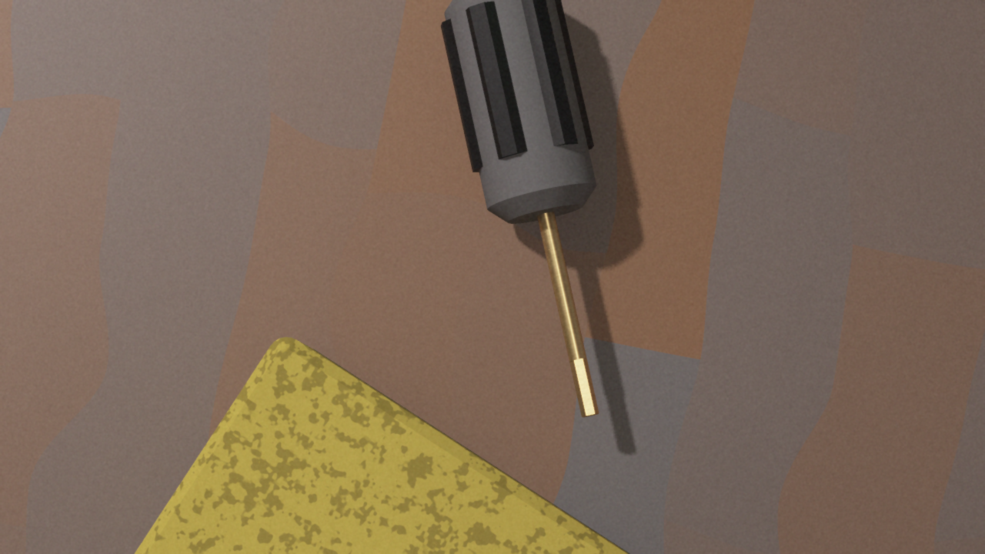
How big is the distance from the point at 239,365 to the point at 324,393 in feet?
0.12

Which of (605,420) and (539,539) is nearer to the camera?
(539,539)

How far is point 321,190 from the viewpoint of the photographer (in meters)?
0.35

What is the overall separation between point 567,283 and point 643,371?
0.02m

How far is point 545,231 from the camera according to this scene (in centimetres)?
33.5

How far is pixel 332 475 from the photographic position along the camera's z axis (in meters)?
0.31

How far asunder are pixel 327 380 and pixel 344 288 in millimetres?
36

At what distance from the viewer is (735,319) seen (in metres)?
0.34

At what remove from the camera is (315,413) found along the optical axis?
0.31 m

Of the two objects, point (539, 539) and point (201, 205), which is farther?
point (201, 205)

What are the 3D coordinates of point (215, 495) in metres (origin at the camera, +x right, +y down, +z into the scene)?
(-0.045, 0.035, 0.312)

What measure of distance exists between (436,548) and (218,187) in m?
0.08

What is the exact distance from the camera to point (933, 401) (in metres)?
0.34

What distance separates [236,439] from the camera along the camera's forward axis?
0.31 m

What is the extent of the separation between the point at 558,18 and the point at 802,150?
5.1cm

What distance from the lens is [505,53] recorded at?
1.080 feet

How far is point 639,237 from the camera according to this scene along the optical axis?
0.35m

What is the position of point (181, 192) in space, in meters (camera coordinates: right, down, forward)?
(-0.056, -0.015, 0.349)

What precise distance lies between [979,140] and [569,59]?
76mm

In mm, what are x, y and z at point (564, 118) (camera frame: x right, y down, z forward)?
(12, -27, 329)
